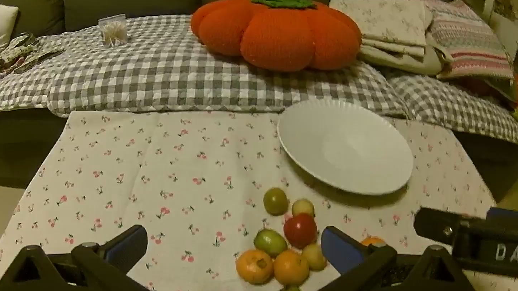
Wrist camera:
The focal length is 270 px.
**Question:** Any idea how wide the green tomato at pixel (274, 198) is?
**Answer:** 2.9 cm.

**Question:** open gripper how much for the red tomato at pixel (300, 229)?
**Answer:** 3.5 cm.

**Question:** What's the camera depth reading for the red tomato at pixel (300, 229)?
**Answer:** 27.4 cm.

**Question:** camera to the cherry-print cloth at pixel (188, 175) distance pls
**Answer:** 36.0 cm.

